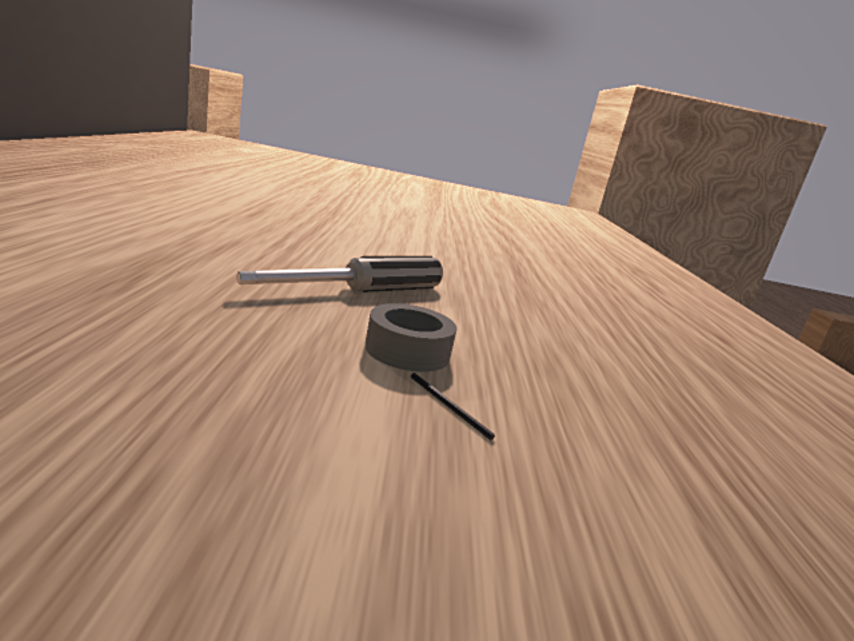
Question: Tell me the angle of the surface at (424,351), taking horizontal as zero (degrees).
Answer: 90 deg

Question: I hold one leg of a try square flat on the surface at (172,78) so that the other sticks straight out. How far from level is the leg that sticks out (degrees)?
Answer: 0 deg

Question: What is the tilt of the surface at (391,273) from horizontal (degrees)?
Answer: 68 deg

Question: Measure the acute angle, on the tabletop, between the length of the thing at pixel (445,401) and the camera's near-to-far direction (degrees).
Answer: 42 deg

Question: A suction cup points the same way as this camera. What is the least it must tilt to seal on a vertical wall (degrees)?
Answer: 20 deg

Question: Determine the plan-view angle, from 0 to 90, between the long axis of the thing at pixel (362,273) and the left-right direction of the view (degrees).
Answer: 39 deg

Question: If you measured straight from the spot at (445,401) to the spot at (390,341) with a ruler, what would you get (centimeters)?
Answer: 4.5 cm

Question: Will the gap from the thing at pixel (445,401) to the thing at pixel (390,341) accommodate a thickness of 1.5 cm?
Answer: no

